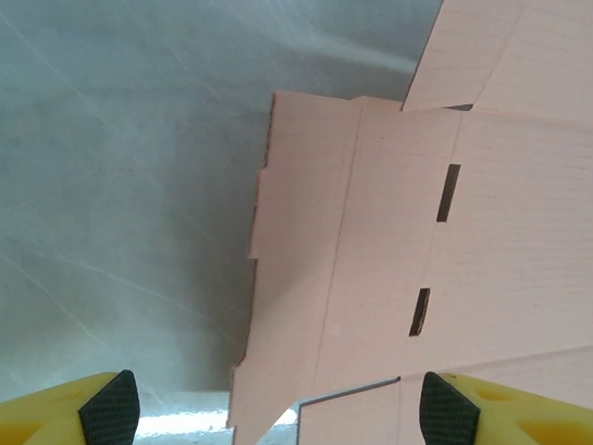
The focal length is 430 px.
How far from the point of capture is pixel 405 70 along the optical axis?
149mm

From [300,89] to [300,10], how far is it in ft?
0.073

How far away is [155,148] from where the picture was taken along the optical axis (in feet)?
0.359

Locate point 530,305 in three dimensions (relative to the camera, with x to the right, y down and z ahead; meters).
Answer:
(0.101, 0.036, 0.188)

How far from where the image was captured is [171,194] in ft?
0.371

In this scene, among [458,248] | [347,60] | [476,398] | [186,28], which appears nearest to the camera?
[476,398]

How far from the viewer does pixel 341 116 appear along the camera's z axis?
0.415 feet

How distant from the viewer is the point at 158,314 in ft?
0.379

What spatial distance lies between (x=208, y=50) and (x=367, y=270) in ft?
0.273

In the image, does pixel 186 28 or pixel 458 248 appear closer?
pixel 186 28

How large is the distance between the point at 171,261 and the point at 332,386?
7.3 centimetres

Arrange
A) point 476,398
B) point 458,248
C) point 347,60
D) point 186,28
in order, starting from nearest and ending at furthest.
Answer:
point 476,398, point 186,28, point 347,60, point 458,248

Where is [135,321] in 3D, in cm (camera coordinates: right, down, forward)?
(-4.4, 2.7, 11.3)

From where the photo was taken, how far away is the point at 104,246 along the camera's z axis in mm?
106

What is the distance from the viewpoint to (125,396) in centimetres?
8.5

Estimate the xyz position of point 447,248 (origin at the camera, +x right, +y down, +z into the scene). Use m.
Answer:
(0.055, 0.010, 0.158)

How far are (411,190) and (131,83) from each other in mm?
92

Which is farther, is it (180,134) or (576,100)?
(576,100)

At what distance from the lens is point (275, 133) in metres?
0.116

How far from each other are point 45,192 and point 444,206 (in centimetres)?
12.4

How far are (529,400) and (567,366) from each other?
170 mm

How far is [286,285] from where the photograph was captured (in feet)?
0.418

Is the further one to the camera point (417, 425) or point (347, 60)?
point (417, 425)
